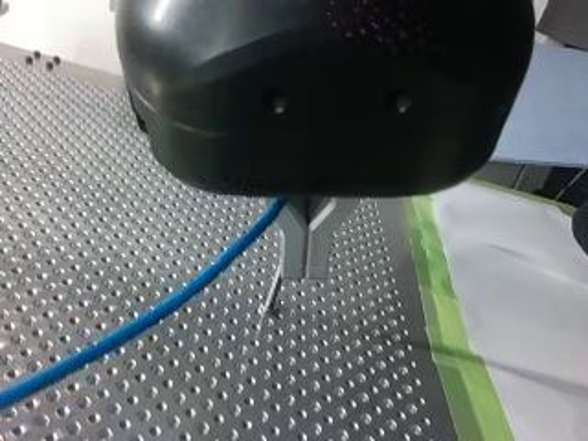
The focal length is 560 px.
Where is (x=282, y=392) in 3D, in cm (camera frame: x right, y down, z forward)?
(-0.9, 13.0, 41.7)

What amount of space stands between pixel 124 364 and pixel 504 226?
0.584 m

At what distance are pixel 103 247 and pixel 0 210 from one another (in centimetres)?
10.1

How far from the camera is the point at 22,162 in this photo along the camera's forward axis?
1.890 feet

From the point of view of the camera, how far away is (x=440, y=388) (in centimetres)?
47.3

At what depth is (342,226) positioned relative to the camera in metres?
0.657

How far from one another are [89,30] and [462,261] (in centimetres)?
98.8

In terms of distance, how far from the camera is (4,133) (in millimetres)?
616

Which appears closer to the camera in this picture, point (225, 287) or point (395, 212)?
point (225, 287)

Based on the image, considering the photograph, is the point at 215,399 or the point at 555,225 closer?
the point at 215,399

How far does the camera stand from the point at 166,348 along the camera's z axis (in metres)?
0.421

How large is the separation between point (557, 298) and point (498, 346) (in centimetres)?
17.1

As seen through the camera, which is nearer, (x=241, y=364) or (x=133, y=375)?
(x=133, y=375)

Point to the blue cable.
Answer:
[144, 322]

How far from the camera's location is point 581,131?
989mm

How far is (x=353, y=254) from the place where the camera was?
2.012ft

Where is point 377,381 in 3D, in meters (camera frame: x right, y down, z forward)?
(0.068, 0.132, 0.458)

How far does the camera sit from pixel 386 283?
0.583 m
